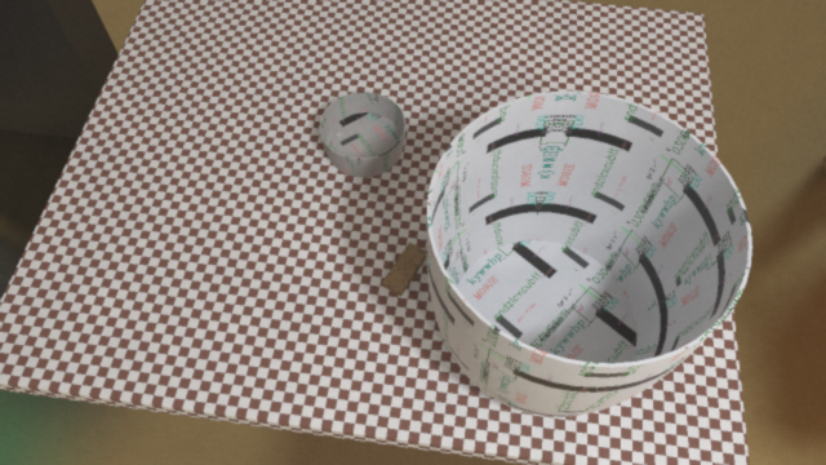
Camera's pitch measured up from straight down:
30°
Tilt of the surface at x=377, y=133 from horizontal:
0°
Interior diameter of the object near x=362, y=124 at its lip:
9.9 centimetres
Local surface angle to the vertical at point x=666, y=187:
3°
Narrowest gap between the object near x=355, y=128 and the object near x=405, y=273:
10.4 centimetres
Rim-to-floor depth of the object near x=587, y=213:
21.7 centimetres
